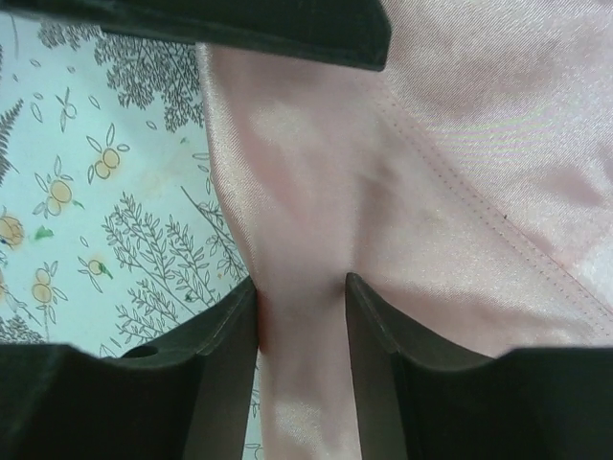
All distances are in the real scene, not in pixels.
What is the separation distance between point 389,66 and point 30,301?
226 mm

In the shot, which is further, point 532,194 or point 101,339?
point 101,339

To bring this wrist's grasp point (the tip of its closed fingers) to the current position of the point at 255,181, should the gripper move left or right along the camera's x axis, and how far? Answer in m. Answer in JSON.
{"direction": "left", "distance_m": 0.018}

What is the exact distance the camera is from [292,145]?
0.147m

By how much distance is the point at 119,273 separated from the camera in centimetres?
19.5

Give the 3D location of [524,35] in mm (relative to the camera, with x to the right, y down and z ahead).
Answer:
(75, -68, 128)

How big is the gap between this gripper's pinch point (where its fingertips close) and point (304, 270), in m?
0.005

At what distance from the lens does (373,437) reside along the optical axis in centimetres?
8.6

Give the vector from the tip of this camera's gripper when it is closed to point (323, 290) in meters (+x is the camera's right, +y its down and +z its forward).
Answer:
(0.008, 0.004, 0.006)

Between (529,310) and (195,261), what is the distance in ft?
0.481

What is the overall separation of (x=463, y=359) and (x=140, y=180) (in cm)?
16.6

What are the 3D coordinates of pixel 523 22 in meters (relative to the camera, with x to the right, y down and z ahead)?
(0.074, -0.073, 0.128)

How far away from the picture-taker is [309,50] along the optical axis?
92mm

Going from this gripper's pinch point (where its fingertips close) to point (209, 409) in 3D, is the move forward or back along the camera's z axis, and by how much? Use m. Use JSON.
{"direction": "back", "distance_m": 0.080}

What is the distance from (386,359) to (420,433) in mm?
15

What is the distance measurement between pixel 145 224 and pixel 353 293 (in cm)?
11.8

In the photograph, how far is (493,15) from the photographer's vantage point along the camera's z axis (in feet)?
0.424

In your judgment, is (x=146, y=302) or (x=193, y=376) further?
(x=146, y=302)

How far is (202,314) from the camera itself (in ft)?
0.330

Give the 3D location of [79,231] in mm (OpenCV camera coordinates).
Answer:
(-119, -1, 196)

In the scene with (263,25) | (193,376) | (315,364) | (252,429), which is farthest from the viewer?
(252,429)

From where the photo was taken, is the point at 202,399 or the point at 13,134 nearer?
the point at 202,399

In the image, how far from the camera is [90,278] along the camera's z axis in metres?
0.200

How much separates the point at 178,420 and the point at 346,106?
0.396 ft

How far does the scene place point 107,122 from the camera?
0.181 m

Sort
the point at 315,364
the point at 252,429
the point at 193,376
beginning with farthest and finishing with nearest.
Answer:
the point at 252,429, the point at 315,364, the point at 193,376

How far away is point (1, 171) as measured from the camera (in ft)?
0.660
